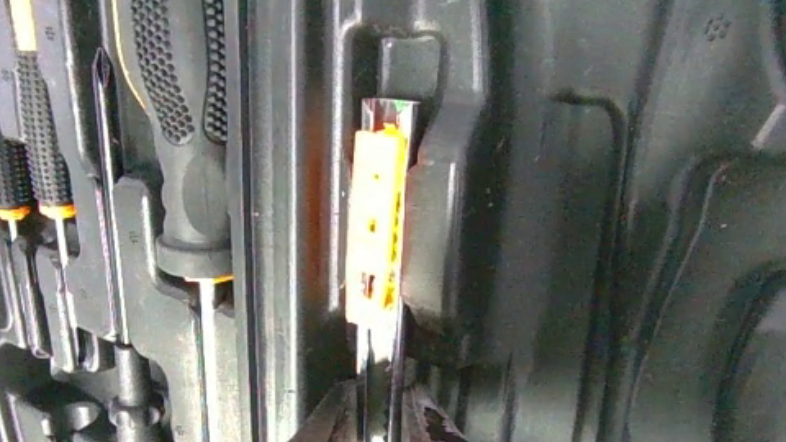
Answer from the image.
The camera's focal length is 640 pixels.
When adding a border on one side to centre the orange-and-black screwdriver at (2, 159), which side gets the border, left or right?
left

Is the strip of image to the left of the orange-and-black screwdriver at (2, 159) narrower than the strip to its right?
yes

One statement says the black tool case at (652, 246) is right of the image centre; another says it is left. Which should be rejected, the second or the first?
the second

